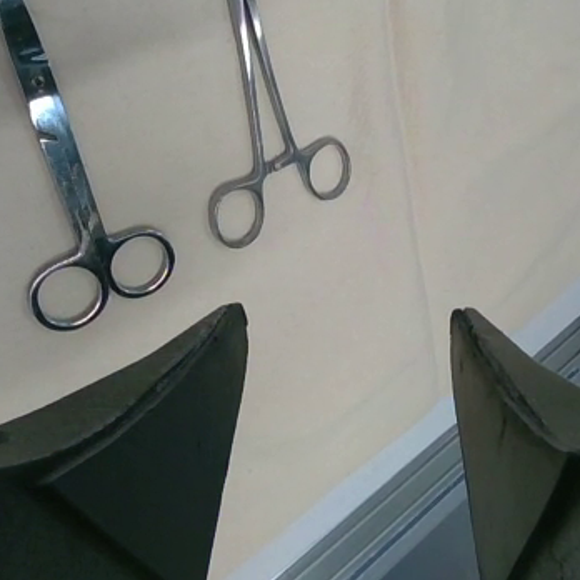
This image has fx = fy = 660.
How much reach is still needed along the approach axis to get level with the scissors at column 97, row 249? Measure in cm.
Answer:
6.2 centimetres
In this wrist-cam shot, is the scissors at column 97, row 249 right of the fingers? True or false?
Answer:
false
